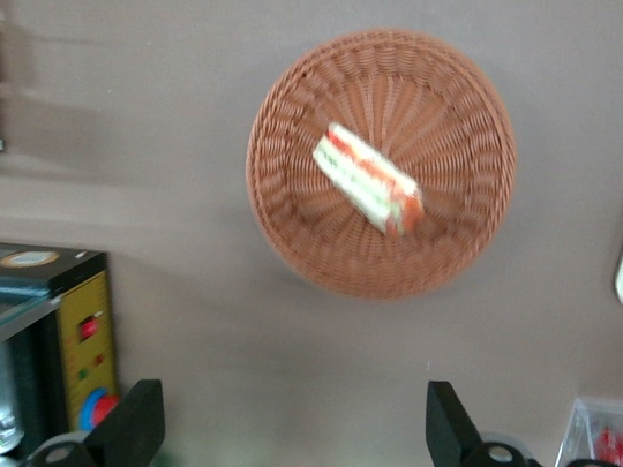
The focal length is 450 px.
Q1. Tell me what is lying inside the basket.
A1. A sandwich is lying inside the basket.

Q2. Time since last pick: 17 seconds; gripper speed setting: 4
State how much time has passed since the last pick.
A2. 17 seconds

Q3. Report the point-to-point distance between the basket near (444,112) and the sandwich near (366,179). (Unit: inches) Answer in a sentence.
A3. The sandwich near (366,179) lies at a distance from the basket near (444,112) of about 5.6 in.

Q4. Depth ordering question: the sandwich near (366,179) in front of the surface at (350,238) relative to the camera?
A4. yes

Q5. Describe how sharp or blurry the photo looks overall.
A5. Slightly soft and blurry

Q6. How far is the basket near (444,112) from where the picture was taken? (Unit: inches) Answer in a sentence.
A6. The distance between the camera and the basket near (444,112) comes out to 19.8 in.

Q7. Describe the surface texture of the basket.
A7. The basket has a ribbed, woven texture.

